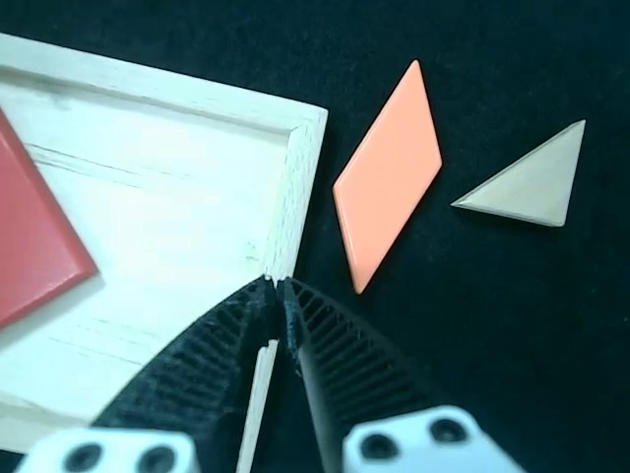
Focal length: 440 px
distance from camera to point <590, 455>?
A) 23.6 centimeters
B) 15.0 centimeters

B) 15.0 centimeters

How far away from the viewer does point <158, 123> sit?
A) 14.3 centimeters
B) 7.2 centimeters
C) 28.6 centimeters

A) 14.3 centimeters

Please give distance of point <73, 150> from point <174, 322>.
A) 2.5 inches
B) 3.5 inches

A) 2.5 inches

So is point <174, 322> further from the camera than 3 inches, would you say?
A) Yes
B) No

A) Yes

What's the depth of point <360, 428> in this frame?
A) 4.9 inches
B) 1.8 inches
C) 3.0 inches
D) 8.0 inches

C) 3.0 inches

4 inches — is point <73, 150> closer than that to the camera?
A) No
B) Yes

A) No

